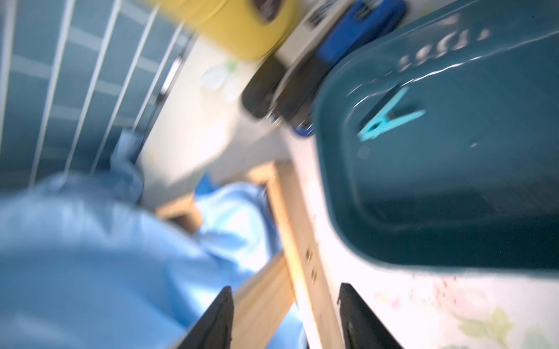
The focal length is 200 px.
L/R of the dark bin at pixel x=454, y=196 w.r.t. gripper:
right
